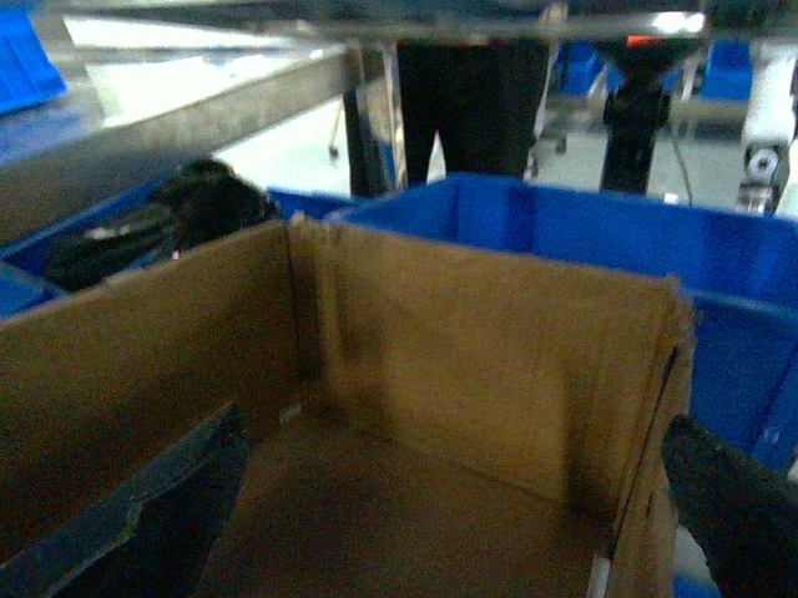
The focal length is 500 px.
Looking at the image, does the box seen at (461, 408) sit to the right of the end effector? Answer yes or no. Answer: Yes.
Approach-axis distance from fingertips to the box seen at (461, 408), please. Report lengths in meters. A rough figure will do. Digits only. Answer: 0.22
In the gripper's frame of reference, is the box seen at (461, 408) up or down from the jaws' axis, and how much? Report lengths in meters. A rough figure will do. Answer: down: 0.20
